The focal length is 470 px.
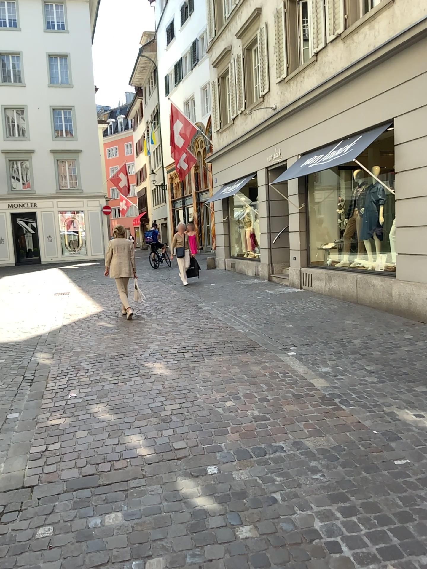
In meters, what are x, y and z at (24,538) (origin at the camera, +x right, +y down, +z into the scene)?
(-0.96, 1.29, 2.41)

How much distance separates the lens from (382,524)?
2363mm

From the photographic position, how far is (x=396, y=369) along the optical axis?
4809 millimetres

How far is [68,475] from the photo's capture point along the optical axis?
301cm

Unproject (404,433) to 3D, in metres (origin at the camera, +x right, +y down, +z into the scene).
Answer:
(1.36, 1.07, 3.38)

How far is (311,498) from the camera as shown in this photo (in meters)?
2.61

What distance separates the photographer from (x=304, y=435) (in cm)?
337

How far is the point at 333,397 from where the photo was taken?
409 centimetres

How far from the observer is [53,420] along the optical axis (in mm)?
3879

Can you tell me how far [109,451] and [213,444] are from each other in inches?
28.5

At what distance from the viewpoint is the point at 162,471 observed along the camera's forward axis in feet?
9.77

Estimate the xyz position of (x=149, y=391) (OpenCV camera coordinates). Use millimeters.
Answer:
(-604, 1002, 4387)

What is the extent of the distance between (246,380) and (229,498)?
197 centimetres

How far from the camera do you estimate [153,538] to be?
2.35m
